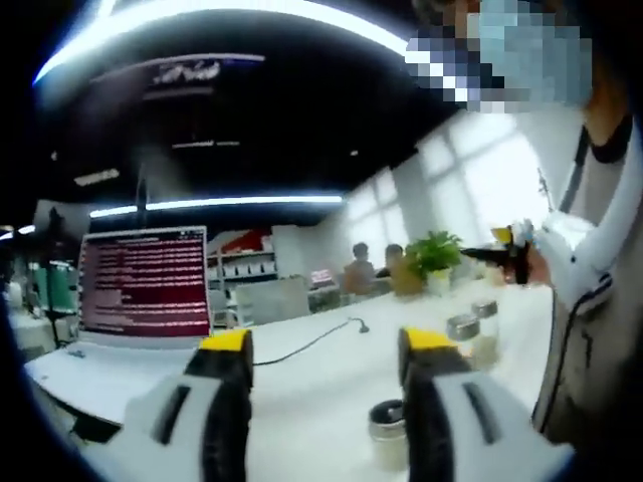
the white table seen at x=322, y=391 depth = 32.9 cm
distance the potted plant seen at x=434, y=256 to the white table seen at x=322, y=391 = 98.7 cm
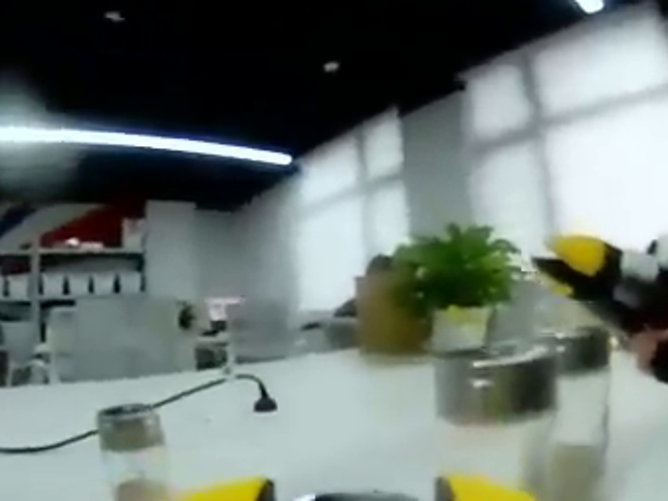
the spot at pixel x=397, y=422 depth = 47.7 cm
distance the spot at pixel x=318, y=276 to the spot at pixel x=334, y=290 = 30.2 cm
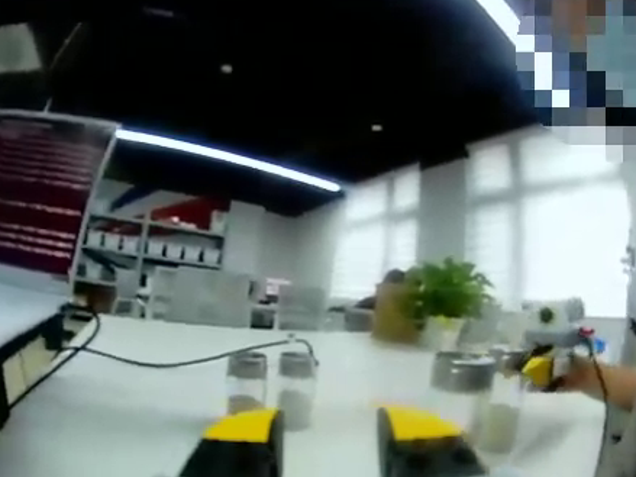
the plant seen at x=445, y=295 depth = 106.9 cm
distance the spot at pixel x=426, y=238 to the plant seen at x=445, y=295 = 240.4 cm
